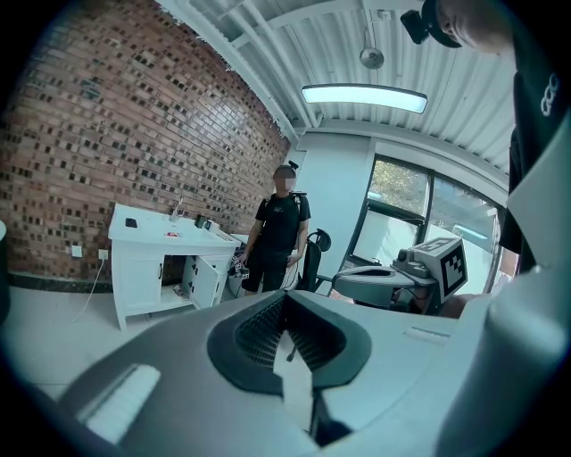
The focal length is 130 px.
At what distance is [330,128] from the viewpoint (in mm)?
1836

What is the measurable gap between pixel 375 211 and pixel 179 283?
263.1 centimetres

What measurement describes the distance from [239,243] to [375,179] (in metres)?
2.097

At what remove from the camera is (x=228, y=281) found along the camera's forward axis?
1.652m

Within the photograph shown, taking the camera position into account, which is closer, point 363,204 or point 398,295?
point 398,295

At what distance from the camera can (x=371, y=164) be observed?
1.633m

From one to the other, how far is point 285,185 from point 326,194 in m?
0.960

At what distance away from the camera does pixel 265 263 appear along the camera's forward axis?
1157 millimetres

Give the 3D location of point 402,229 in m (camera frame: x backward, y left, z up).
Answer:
(-1.606, -1.712, -0.036)

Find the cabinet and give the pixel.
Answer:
(137,267)

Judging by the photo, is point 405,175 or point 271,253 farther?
point 405,175

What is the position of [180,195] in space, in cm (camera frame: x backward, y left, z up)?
(-106.3, 97.1, 29.4)

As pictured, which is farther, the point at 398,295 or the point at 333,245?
the point at 333,245

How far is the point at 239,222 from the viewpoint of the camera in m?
1.847

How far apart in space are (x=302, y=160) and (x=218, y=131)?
1.384m

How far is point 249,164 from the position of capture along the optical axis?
164.8cm

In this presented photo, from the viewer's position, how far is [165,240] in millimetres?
660

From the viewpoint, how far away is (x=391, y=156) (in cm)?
170.7
